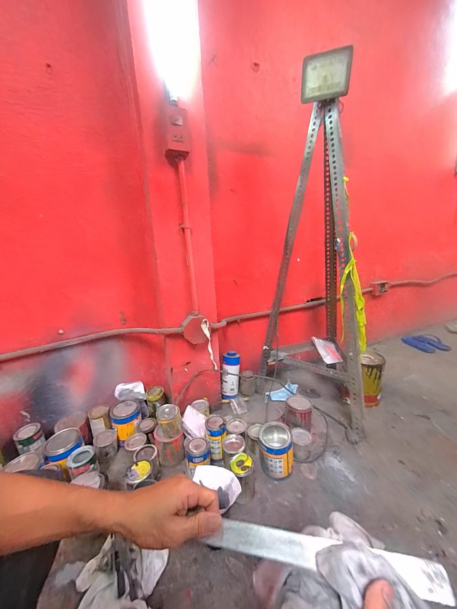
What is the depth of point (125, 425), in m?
0.832
